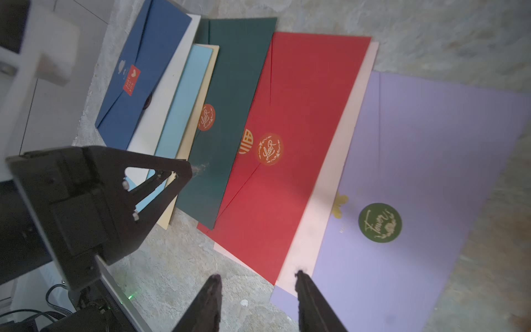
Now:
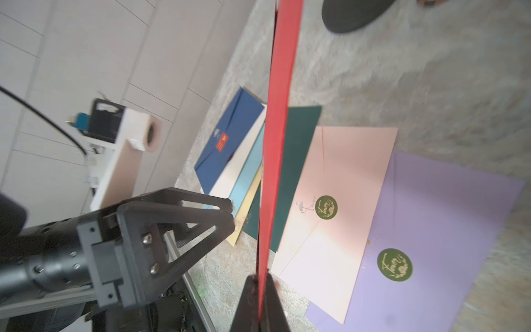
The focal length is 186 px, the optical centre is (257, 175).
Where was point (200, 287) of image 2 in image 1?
[127, 287]
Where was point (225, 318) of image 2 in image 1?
[167, 320]
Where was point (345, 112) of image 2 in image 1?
[310, 21]
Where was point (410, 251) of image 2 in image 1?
[396, 201]
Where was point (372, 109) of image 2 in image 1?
[348, 13]
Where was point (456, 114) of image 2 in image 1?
[460, 12]
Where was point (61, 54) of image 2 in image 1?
out of view
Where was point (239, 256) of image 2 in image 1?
[177, 241]
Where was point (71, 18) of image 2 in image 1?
out of view
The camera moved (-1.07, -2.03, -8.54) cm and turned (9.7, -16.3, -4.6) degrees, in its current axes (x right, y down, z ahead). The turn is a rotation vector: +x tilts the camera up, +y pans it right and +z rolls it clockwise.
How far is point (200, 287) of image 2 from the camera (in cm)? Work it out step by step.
Same point in image 1: (127, 287)
Lens distortion: small, but non-square pixels can throw off triangulation
Depth ~ 38.8 cm
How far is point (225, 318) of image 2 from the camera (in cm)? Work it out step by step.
Same point in image 1: (167, 320)
Lens distortion: small, but non-square pixels can throw off triangulation
Depth ~ 32.9 cm
